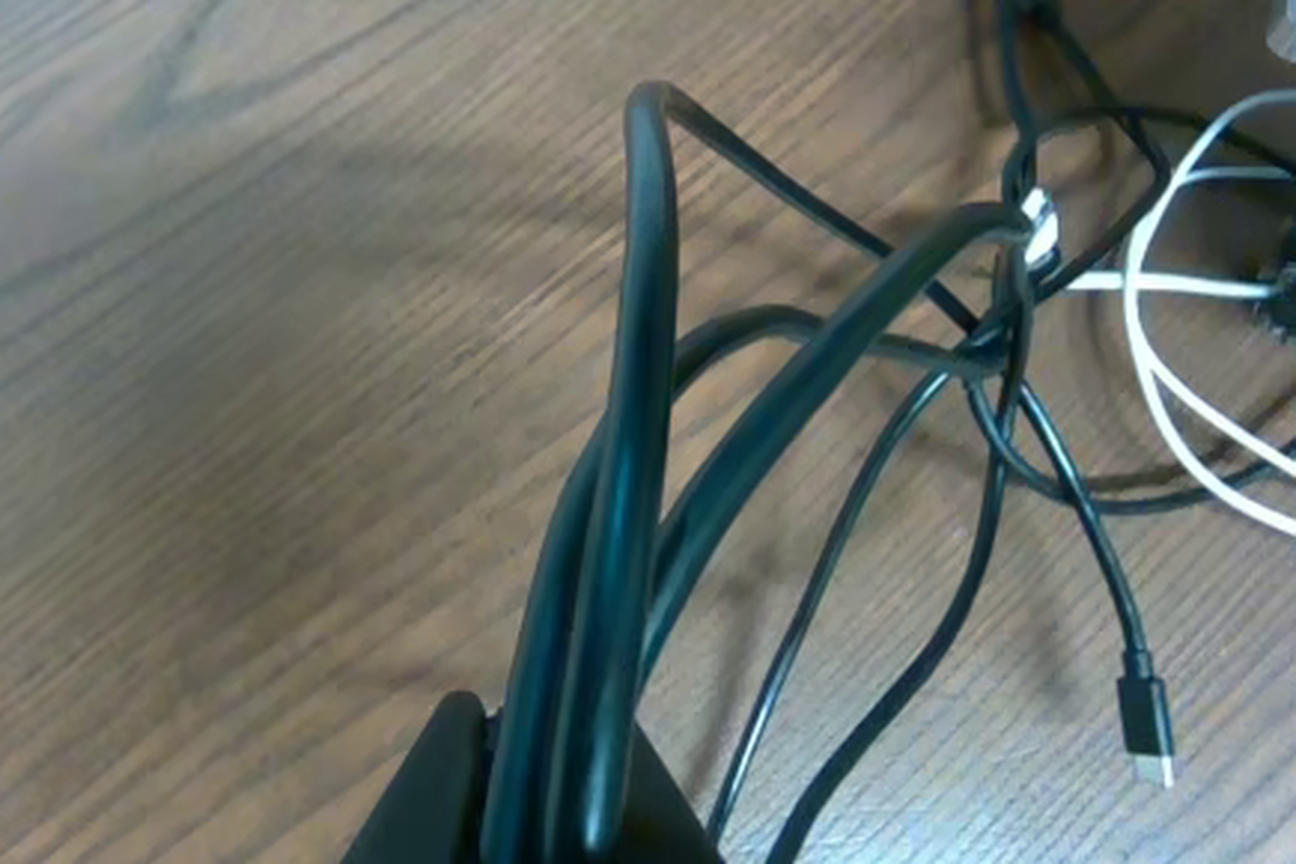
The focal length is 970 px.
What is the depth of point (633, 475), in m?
0.08
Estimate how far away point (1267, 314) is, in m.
0.29
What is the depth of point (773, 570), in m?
0.28
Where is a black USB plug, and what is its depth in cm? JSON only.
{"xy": [1139, 686], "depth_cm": 26.0}
